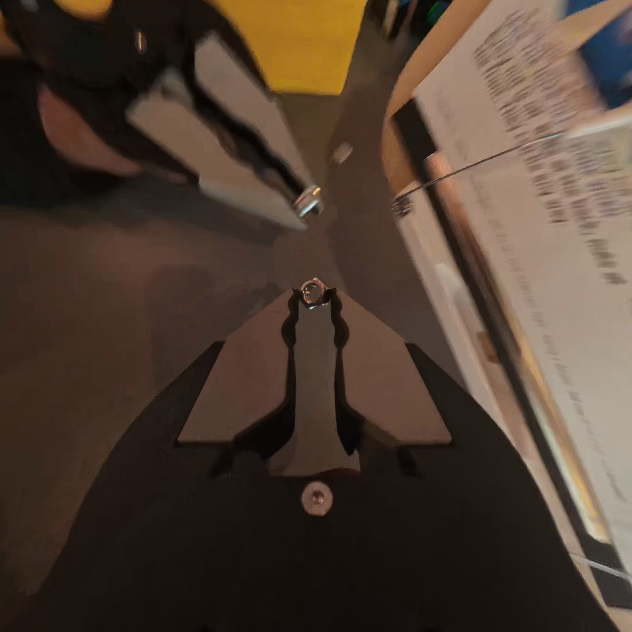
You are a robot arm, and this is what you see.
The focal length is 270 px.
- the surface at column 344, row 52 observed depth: 223 millimeters.
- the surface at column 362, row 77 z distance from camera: 271 millimeters.
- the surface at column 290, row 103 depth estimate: 262 millimeters.
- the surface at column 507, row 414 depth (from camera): 144 millimeters.
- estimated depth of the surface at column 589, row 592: 43 millimeters.
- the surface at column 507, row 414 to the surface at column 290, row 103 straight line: 316 millimeters.
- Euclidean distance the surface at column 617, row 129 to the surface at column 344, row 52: 214 millimeters.
